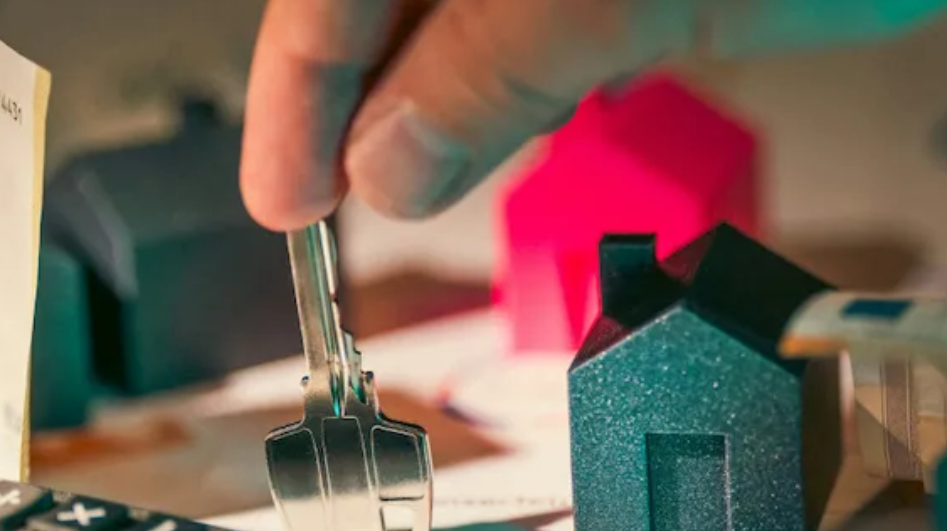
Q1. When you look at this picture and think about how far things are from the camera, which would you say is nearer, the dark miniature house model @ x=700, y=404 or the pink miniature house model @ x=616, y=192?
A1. The dark miniature house model is nearer.

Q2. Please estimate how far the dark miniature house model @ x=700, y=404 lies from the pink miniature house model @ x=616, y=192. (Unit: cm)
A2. roughly 12 cm

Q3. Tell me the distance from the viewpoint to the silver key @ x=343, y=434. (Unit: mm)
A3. 333 mm.

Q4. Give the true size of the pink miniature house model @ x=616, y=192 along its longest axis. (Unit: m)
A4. I'd guess 0.05 m.

